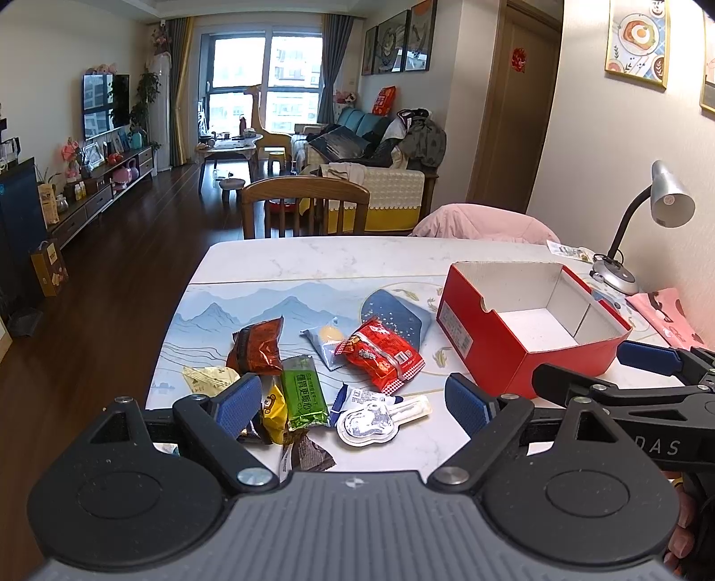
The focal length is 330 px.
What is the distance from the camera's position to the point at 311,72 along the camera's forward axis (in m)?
4.014

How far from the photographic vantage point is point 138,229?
7.863 ft

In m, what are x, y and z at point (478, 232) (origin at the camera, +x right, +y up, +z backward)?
(0.405, 0.219, -1.031)

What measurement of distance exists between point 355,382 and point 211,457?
37.8cm

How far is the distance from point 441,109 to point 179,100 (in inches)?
141.62

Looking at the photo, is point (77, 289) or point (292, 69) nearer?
point (77, 289)

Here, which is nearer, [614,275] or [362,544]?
[362,544]

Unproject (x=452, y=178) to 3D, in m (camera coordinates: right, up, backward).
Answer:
(0.722, 0.890, -2.301)

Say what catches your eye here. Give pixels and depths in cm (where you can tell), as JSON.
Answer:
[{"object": "brown foil packet", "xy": [257, 347], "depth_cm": 39.7}, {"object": "clear blister pack", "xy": [380, 416]}, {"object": "green bar", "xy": [304, 396], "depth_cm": 37.8}, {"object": "red packet", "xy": [380, 353], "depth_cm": 43.7}, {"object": "red box", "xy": [527, 331], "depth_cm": 55.5}]

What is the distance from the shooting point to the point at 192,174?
3789 millimetres

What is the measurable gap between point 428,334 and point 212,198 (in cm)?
320.8

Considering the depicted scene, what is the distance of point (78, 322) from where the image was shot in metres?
1.413

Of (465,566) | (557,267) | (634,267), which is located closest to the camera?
(465,566)

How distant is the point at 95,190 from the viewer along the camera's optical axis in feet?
7.285

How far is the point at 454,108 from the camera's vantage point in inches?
78.18

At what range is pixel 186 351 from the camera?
43.8cm

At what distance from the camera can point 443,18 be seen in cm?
175.7

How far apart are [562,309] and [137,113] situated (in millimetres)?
4664
